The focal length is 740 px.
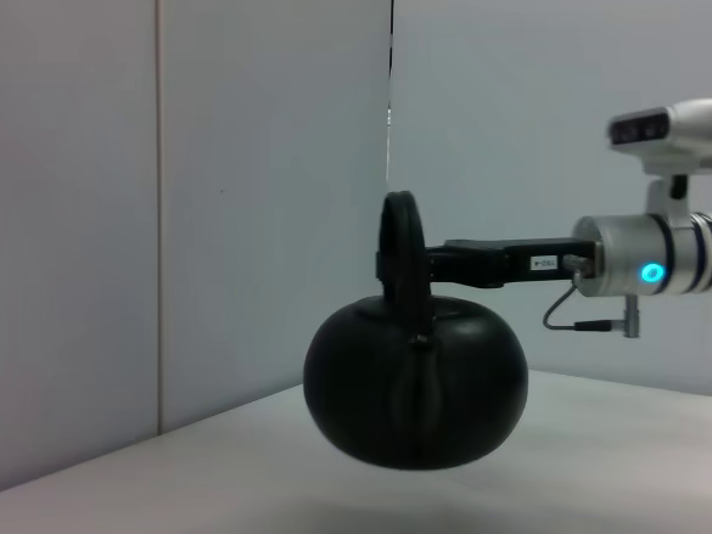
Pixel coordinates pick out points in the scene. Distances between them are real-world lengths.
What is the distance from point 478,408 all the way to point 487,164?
57.8cm

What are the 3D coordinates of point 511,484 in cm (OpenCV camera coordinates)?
(11.3, 15.9, 54.2)

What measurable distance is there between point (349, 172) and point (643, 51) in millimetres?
355

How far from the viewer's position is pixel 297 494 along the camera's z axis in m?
0.518

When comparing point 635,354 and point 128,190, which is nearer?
point 128,190

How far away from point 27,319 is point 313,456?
0.780ft

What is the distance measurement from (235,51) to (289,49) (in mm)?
89

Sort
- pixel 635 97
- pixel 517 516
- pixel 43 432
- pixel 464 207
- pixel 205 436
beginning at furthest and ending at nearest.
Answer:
pixel 464 207
pixel 635 97
pixel 205 436
pixel 43 432
pixel 517 516

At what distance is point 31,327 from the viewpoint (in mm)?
530

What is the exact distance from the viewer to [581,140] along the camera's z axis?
869 mm

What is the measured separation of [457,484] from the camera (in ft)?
1.767

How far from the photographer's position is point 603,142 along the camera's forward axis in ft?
2.812

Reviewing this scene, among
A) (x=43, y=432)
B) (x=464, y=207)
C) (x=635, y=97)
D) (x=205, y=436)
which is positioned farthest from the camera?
(x=464, y=207)

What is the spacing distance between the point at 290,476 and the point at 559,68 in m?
0.581

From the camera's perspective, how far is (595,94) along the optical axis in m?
0.857

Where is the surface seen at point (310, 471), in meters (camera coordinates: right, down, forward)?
(-0.034, 0.155, 0.564)

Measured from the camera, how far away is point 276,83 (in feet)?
2.472

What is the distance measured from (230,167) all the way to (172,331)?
0.539 ft

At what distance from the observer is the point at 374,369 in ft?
1.295

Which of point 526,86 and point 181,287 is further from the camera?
point 526,86

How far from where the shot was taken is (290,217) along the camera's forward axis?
79.0 cm

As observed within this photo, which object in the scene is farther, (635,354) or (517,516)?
(635,354)

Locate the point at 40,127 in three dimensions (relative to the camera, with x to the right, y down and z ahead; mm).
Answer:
(-220, -98, 524)
